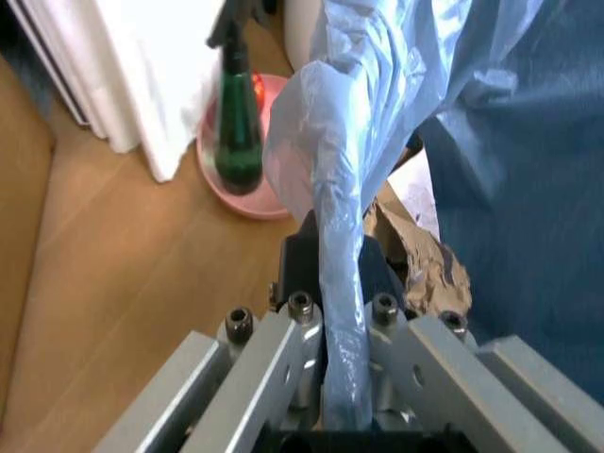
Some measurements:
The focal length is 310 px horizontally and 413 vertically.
| the green spray bottle at (237, 132) camera range | 40 cm. |
| viewer distance to pixel (72, 42) | 36 cm. |
| pixel (33, 314) depth value | 38 cm. |
| depth offset pixel (215, 276) relative to pixel (328, 136) | 32 cm. |
| camera range to pixel (159, 171) | 44 cm. |
| dist pixel (86, 199) to the green spray bottle at (237, 132) | 24 cm. |
| pixel (86, 199) distance from lens | 44 cm. |
